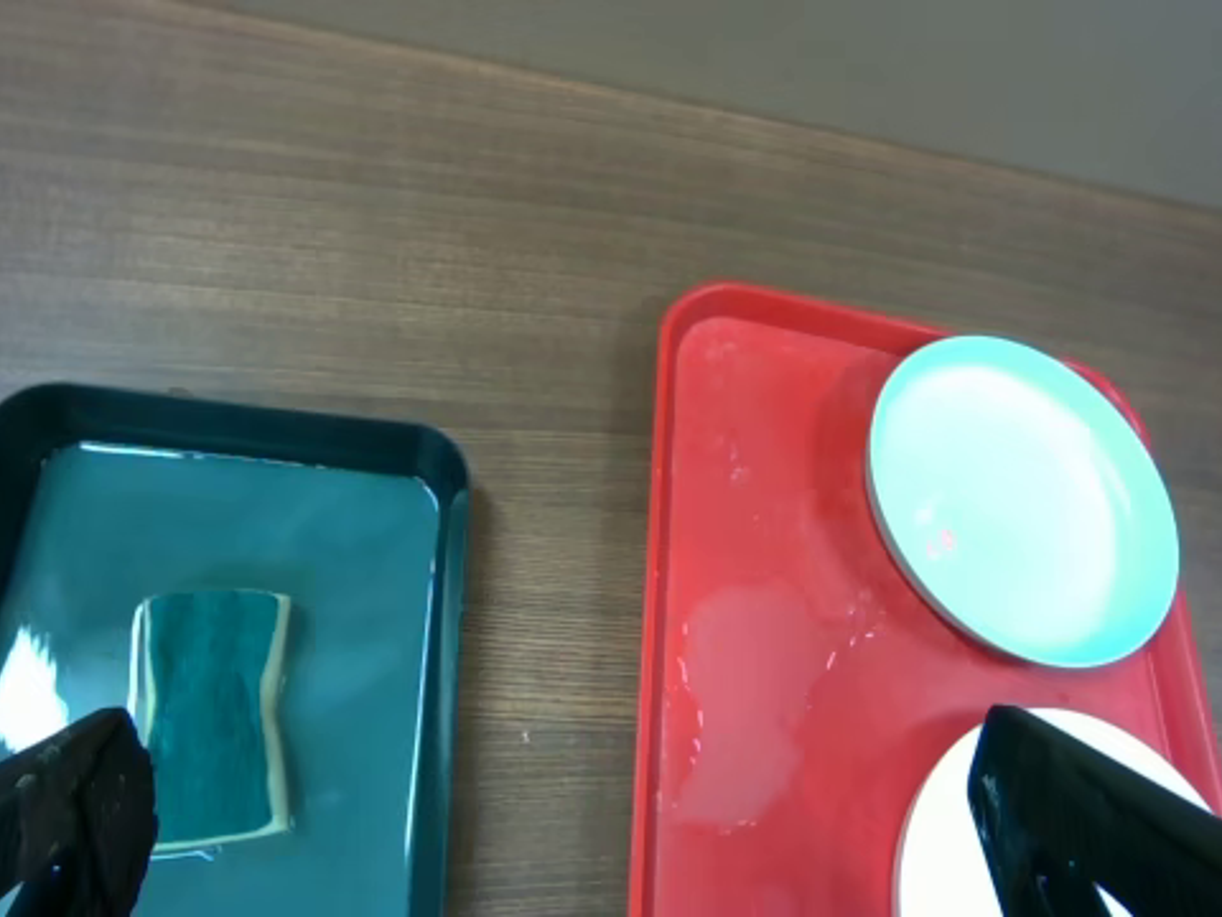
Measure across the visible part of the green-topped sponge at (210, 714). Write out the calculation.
Physical span ~ 9.0 cm
Edges: (210, 592), (210, 846)
Apparent span = 846 - 592 = 254 px
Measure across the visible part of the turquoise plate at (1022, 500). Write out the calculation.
Physical span ~ 18.3 cm
Edges: (893, 375), (1152, 634)
Apparent span = sqrt((1152 - 893)**2 + (634 - 375)**2) = 366 px
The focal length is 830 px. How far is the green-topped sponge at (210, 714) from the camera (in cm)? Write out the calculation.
Distance from the camera = focal length * physical span / apparent span = 830 * 9.0 / 254 = 29.4 cm
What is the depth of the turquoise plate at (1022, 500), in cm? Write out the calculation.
Distance from the camera = focal length * physical span / apparent span = 830 * 18.3 / 366 = 41.5 cm
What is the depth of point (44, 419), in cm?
32.7
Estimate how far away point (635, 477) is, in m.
0.406
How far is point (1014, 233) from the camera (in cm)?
53.7
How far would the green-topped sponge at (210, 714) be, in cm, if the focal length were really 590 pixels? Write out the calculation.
Distance from the camera = focal length * physical span / apparent span = 590 * 9.0 / 254 = 20.9 cm
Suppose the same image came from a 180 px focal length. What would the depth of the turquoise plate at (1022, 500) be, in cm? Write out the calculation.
Distance from the camera = focal length * physical span / apparent span = 180 * 18.3 / 366 = 9.0 cm
